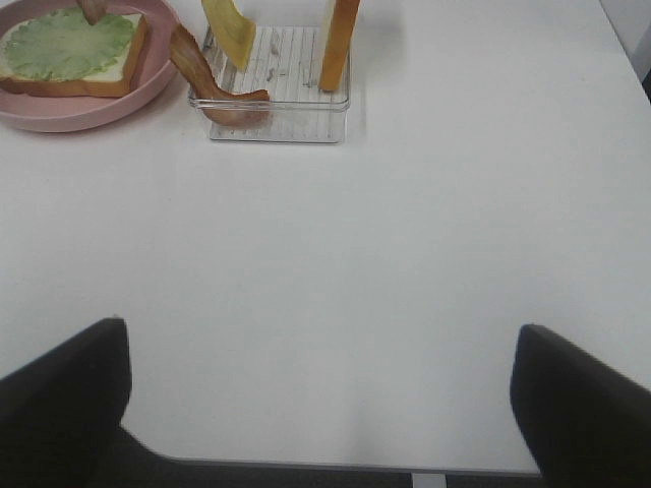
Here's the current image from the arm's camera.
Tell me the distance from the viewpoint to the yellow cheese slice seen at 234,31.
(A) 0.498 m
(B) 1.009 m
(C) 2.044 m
(A)
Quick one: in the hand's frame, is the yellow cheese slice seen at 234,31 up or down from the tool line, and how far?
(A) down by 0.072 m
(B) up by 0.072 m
(B)
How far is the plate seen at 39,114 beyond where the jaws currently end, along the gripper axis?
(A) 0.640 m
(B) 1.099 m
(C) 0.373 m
(C)
